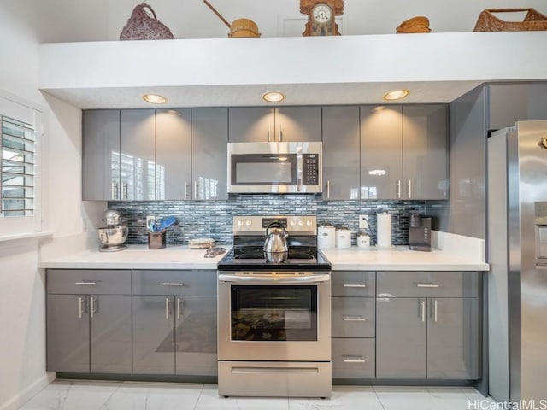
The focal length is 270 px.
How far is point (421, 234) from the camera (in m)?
2.289
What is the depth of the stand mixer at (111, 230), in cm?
229.5
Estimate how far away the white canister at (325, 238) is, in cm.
240.6
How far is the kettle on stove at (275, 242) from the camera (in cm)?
203.7
